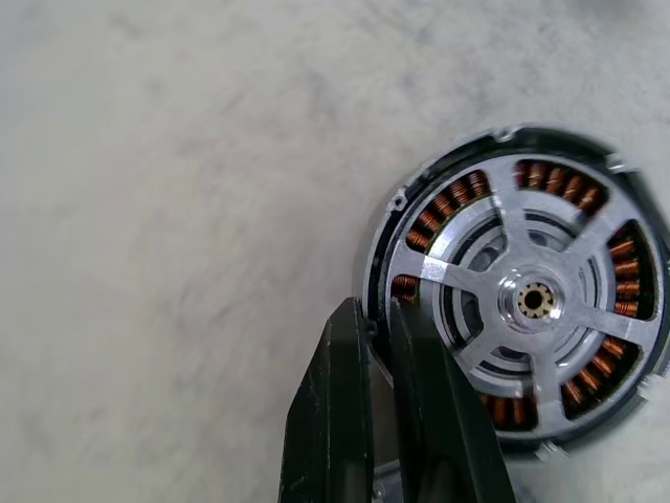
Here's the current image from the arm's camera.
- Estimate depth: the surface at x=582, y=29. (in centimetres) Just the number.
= 15.5
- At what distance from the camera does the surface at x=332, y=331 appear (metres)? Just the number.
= 0.082
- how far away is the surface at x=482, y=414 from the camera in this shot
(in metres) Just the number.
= 0.068
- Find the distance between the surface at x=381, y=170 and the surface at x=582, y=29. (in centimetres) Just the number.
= 10.0
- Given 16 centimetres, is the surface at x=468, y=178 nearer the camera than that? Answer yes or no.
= yes
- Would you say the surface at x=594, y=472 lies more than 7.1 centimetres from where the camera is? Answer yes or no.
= yes
